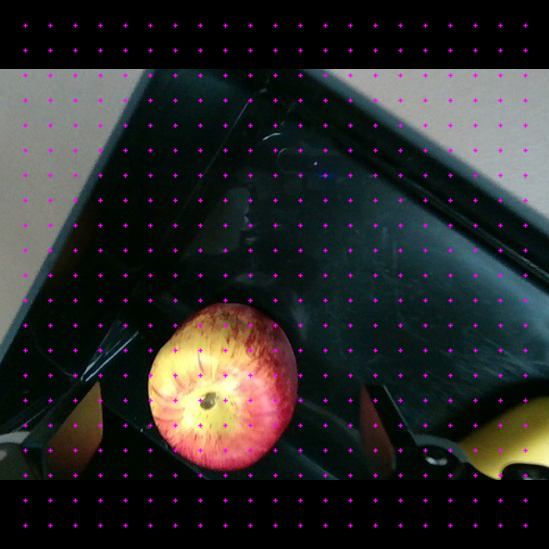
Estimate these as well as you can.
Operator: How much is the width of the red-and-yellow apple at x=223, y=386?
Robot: approx. 67 millimetres
